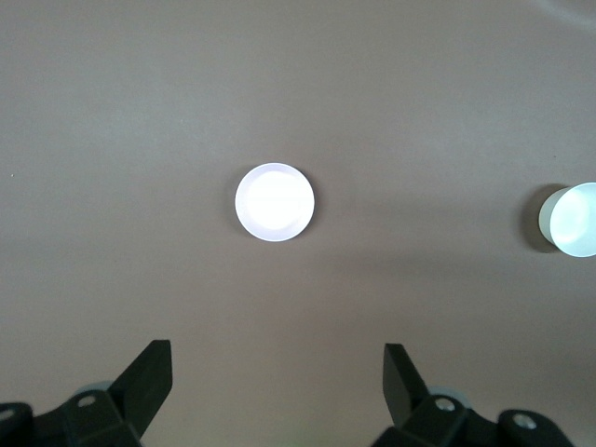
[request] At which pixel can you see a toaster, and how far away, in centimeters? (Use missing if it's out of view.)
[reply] missing
